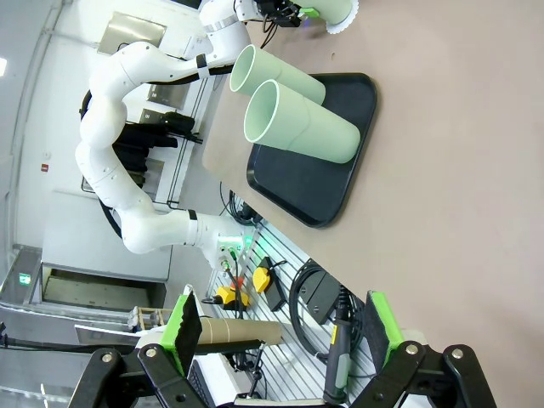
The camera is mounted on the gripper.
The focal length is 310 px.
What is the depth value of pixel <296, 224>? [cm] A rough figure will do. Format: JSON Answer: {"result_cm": 55}
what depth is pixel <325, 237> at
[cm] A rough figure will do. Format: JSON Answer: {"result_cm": 48}
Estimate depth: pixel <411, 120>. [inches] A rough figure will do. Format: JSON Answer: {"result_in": 14}
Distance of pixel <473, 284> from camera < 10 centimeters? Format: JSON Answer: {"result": false}
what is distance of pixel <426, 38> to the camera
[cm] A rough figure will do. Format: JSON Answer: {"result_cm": 35}
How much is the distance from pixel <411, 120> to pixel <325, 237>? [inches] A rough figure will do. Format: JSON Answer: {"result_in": 9}
